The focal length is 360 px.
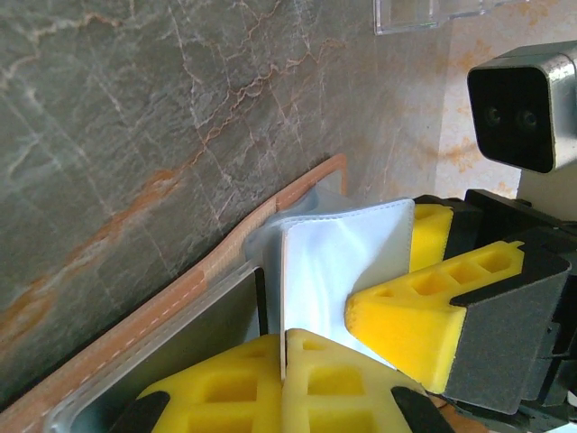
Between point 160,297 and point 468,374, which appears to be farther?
point 468,374

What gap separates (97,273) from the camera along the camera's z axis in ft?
0.216

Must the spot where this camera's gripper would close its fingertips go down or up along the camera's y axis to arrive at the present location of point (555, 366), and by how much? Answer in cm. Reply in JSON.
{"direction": "down", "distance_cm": 2.0}

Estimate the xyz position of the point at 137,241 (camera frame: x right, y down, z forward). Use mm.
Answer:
(-30, 5, 73)

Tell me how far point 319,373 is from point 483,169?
610 mm

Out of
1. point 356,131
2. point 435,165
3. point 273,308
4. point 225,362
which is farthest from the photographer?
point 435,165

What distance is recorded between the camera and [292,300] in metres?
0.120

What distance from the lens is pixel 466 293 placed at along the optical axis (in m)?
0.110

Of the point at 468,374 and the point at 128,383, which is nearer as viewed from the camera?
the point at 128,383

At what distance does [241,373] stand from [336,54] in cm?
13.0

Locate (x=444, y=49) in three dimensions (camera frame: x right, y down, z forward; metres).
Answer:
(0.201, -0.210, 0.439)

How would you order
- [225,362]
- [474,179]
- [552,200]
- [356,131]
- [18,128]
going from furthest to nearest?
[474,179] → [356,131] → [552,200] → [225,362] → [18,128]

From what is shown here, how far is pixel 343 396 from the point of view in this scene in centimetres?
6.1

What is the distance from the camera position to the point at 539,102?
0.125 metres

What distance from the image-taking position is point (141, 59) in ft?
0.221

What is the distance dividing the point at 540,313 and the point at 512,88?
0.270ft

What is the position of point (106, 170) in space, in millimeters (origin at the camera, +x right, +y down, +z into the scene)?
(-32, -9, 64)

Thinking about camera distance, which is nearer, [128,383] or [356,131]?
[128,383]

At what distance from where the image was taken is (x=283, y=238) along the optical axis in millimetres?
112

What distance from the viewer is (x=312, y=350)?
7.9 centimetres

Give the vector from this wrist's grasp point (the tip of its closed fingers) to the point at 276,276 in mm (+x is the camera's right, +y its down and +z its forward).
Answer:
(-4, -16, 18)

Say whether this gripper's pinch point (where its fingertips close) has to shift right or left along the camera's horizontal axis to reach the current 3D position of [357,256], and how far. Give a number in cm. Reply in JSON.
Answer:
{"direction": "right", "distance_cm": 2.5}

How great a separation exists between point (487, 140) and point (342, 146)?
0.064 meters

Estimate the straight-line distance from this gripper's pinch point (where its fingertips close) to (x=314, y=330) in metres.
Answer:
0.036

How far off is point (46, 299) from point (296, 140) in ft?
0.301

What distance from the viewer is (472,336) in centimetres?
10.9

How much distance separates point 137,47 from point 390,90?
20.2cm
